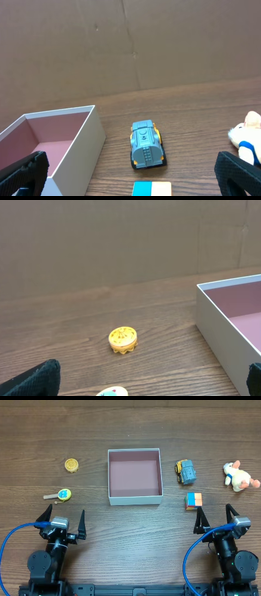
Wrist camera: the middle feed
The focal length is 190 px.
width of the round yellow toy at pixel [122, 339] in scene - 0.050 m.
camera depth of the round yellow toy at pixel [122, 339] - 0.342 m.
